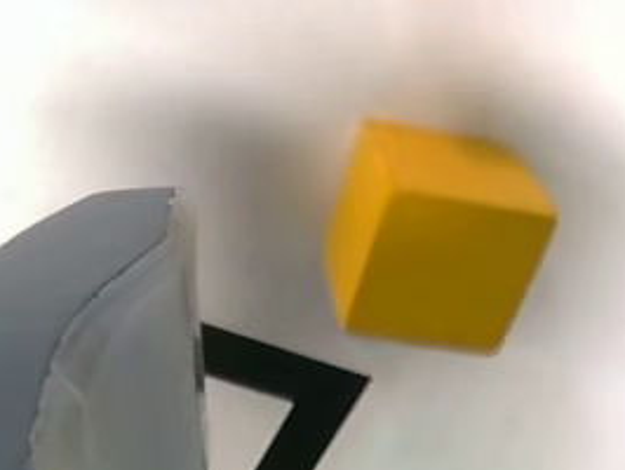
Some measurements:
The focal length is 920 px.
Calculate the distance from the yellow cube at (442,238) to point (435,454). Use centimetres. 11.2 cm
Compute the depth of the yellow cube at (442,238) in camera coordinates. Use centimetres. 21.3 cm
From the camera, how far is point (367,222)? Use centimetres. 21.8 cm
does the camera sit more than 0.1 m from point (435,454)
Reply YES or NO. YES
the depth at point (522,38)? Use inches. 9.2 in
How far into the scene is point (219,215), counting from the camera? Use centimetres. 24.9 cm
